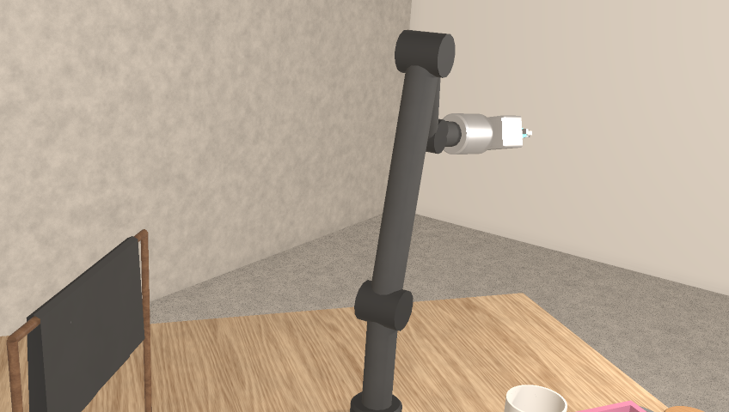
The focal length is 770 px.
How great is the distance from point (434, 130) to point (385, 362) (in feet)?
1.270

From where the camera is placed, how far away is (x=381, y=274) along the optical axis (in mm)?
1032

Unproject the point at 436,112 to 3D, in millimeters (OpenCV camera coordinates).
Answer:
(109, -142, 1165)

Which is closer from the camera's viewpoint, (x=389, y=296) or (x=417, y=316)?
(x=389, y=296)

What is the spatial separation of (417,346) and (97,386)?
2.205 ft

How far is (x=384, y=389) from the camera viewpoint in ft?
3.516

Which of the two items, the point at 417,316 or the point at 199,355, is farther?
the point at 417,316

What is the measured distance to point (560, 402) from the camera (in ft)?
3.434

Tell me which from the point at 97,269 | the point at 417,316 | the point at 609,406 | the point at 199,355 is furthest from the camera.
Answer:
the point at 417,316

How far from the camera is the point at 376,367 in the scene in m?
1.061

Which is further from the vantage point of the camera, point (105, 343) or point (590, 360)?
point (590, 360)

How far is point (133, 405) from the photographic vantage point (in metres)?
1.115

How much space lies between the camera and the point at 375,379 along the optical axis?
1.067 m

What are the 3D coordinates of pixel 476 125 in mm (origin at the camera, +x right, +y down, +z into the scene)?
(193, -139, 1320)

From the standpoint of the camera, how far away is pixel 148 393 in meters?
0.965

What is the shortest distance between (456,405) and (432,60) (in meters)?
0.530

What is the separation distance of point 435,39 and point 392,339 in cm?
40.7

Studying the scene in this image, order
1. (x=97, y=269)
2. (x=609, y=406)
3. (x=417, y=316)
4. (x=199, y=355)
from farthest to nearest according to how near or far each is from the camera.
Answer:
(x=417, y=316)
(x=199, y=355)
(x=609, y=406)
(x=97, y=269)

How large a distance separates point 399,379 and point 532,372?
23.1 cm

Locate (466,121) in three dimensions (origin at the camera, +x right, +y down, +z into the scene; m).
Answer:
(0.174, -0.145, 1.307)

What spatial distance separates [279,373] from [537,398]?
0.409 meters

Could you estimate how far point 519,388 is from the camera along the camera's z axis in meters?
1.065

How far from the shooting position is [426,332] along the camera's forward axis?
140.3 centimetres
